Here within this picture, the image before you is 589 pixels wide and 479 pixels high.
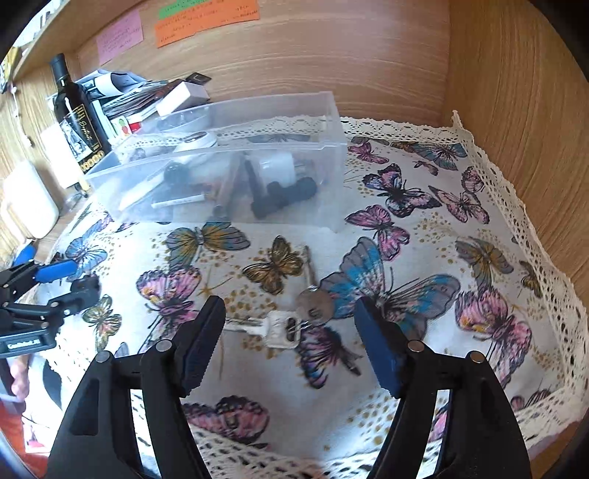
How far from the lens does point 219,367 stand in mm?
114

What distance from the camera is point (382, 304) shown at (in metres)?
0.13

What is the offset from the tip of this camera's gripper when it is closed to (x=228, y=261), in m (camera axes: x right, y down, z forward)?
(-0.047, -0.024, 0.035)

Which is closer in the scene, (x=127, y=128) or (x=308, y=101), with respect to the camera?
(x=308, y=101)

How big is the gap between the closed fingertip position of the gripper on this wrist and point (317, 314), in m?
0.02

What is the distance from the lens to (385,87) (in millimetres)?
289

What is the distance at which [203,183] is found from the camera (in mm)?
159

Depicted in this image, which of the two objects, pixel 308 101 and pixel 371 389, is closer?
pixel 371 389

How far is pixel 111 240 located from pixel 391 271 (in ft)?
0.88

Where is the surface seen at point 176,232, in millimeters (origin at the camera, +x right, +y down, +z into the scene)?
(-103, -11, 188)

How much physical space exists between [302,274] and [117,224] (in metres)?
0.22

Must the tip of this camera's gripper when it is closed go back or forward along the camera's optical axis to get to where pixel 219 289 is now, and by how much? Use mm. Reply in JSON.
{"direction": "forward", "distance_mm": 21}

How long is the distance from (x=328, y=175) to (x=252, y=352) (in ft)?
0.39

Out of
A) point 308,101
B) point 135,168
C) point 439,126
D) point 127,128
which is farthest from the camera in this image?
point 439,126

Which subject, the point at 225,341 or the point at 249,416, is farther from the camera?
the point at 225,341

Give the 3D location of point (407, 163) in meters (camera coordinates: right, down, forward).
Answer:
(0.139, -0.095, 0.230)

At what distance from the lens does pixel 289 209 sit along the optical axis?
172 mm

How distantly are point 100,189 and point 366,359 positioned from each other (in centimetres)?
27.3

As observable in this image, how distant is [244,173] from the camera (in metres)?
0.15

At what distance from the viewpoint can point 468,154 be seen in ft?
0.72

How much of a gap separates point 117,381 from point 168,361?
0.02m

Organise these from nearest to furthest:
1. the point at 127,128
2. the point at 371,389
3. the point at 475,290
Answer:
the point at 371,389 → the point at 475,290 → the point at 127,128

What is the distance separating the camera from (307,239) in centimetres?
17.3

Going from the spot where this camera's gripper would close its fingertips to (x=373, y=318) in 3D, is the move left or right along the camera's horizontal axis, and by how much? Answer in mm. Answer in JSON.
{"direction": "right", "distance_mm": 34}

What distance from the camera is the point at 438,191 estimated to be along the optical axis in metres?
0.20

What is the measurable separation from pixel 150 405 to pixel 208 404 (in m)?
0.07

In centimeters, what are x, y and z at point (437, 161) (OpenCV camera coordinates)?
(19.4, -10.8, 23.9)
